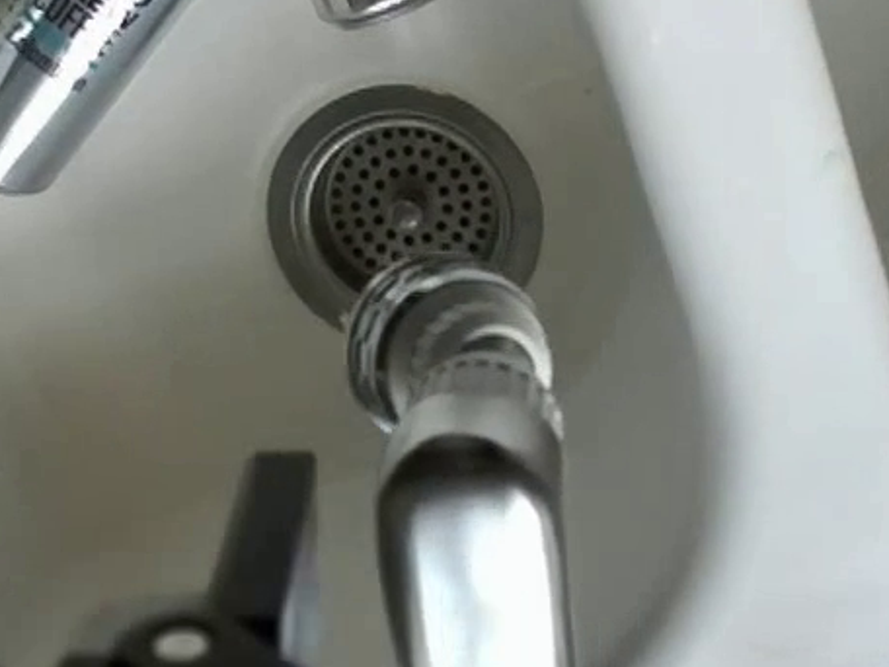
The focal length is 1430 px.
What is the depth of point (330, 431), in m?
0.634
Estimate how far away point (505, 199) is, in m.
0.589
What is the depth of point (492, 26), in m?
0.558
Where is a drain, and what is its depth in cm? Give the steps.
Pixel: (398, 170)
Endpoints: (270, 224), (529, 166)
Size in the image = √((529 - 270)² + (224 - 166)²) = 265 px
Real size ≈ 11.2 cm
Distance from the camera = focal length · real size / size in the image = 1430 · 11.2 / 265 = 60.4 cm
